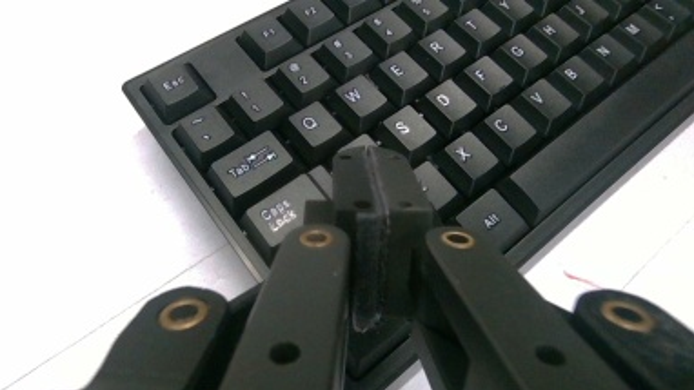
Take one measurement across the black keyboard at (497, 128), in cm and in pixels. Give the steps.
True size: about 18.3 cm
Opposite edges: (161, 145), (684, 119)
Size in pixels = sqrt((684 - 161)^2 + (145 - 119)^2) = 524 px
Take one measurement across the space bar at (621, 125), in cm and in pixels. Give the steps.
True size: about 1.7 cm
Opposite edges: (601, 101), (633, 139)
Size in pixels = sqrt((633 - 601)^2 + (139 - 101)^2) = 50 px
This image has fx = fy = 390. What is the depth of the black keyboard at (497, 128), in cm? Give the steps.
Distance = focal length * true size / size in pixels = 390 * 18.3 / 524 = 13.6 cm
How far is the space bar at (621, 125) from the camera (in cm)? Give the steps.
Distance = focal length * true size / size in pixels = 390 * 1.7 / 50 = 13.3 cm
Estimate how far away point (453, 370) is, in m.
0.064
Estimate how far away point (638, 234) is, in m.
0.137
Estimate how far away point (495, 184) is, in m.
0.125
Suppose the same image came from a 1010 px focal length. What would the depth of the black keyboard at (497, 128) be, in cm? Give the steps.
Distance = focal length * true size / size in pixels = 1010 * 18.3 / 524 = 35.3 cm
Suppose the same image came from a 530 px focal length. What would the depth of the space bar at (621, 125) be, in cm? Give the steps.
Distance = focal length * true size / size in pixels = 530 * 1.7 / 50 = 18.0 cm
